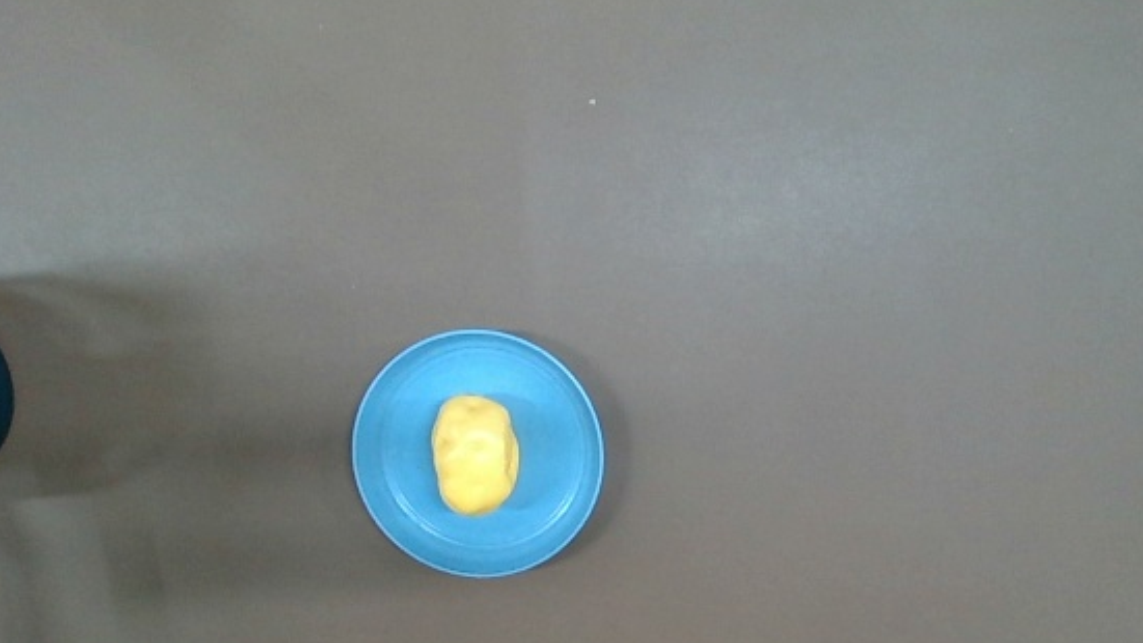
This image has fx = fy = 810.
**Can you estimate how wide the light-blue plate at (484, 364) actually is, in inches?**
approx. 7.7 inches

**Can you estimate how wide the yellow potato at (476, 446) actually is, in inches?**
approx. 2.4 inches

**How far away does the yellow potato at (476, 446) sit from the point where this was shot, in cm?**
approx. 59.3 centimetres

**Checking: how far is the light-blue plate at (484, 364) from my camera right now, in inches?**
approx. 24.7 inches

